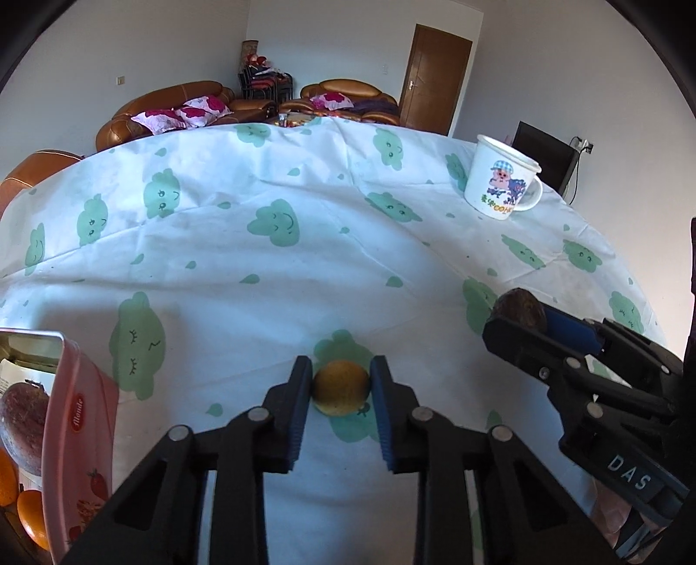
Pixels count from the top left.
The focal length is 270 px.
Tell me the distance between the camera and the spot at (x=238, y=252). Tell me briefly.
The camera is 18.9cm from the spot at (x=238, y=252).

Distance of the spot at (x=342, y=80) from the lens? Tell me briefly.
Looks like 284.0cm.

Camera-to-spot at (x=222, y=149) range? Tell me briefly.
Its depth is about 23.6cm.

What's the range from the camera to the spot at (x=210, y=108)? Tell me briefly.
That's 198.6cm.

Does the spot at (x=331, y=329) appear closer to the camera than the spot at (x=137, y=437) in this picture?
nope

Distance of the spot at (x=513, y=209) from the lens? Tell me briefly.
It's roughly 31.6cm from the lens.

